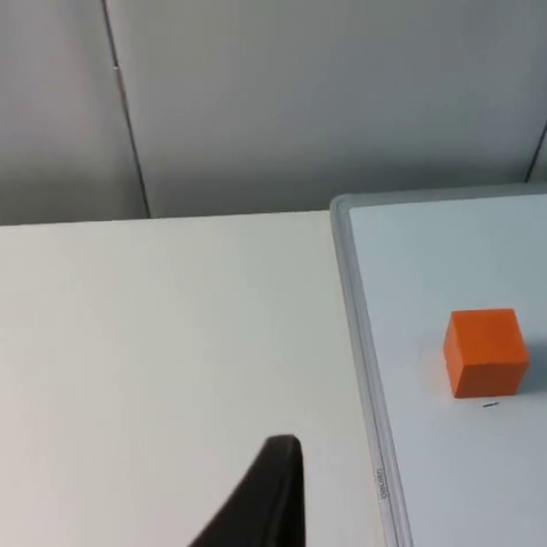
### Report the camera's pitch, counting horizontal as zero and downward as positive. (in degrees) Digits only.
49

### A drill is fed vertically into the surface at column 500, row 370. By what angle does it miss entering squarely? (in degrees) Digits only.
90

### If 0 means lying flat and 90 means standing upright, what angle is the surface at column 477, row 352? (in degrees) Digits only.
2

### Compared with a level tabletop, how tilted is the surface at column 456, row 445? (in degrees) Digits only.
1

